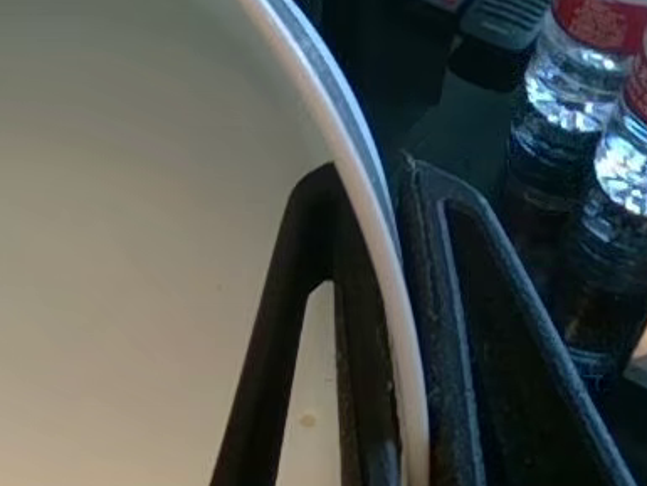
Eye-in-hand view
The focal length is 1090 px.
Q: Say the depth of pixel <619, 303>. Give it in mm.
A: 554
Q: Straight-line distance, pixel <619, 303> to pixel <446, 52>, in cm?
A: 20.5
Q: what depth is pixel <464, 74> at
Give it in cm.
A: 66.5
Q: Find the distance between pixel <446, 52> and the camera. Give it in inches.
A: 26.5
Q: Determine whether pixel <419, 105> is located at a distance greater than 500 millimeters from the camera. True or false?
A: true
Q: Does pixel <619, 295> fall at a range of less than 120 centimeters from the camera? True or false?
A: true
